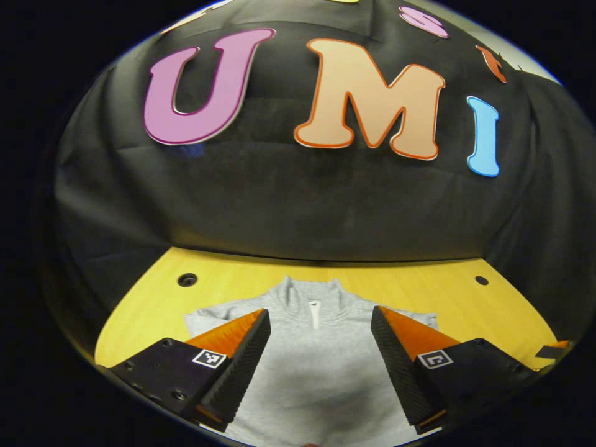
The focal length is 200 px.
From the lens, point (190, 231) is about 45.7 centimeters away.
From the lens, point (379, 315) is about 12.2 centimeters away.
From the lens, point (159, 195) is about 39.3 centimeters away.
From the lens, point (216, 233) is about 45.9 centimeters away.
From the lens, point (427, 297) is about 36.4 centimeters away.
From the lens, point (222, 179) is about 38.9 centimeters away.
